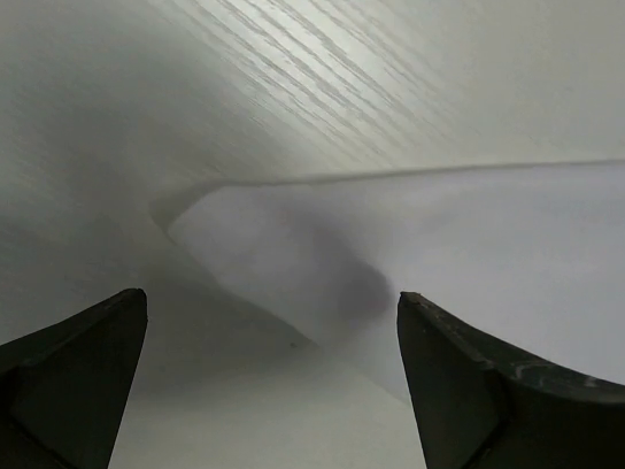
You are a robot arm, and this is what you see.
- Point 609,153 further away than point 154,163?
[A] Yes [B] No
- [A] Yes
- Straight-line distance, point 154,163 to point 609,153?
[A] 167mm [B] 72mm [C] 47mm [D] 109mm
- [A] 167mm
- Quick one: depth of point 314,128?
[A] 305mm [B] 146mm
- [B] 146mm
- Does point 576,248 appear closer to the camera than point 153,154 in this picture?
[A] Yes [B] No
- [B] No
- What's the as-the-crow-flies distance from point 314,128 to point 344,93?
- 14mm
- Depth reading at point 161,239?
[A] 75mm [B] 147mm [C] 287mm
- [B] 147mm
